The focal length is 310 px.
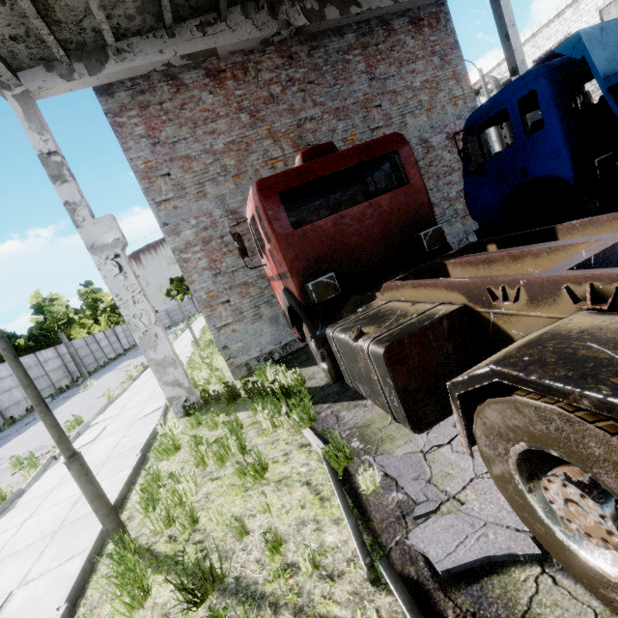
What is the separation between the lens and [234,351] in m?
8.45

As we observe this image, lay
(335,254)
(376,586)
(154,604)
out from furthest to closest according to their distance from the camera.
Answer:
(335,254)
(154,604)
(376,586)

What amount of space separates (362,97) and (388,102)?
0.85 m

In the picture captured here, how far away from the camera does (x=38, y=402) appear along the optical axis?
3.28 m

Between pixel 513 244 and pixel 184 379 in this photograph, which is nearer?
pixel 513 244

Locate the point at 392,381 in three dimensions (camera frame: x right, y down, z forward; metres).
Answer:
(0.65, 0.57, 2.41)

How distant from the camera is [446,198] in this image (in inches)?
393

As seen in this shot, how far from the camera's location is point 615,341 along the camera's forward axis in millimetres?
1390

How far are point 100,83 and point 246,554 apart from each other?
9278 mm

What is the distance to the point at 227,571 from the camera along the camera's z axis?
9.25 feet

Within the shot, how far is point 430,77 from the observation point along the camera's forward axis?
9.59 meters

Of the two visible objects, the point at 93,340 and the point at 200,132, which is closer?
the point at 200,132

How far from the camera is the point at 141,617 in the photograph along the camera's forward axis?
2.73m

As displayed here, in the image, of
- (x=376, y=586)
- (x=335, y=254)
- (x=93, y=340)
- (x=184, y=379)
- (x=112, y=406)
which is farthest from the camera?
(x=93, y=340)

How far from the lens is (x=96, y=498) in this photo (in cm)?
345

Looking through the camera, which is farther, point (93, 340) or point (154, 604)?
point (93, 340)

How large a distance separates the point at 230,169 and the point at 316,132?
2681 millimetres

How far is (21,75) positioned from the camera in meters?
6.29

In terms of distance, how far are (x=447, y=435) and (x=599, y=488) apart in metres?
1.86

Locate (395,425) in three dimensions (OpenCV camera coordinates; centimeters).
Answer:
(107, 144, 383)

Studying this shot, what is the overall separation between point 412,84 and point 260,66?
465cm

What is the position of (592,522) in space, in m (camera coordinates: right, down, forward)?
(1.37, 1.03, 1.49)

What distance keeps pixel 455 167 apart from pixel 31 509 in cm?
1368
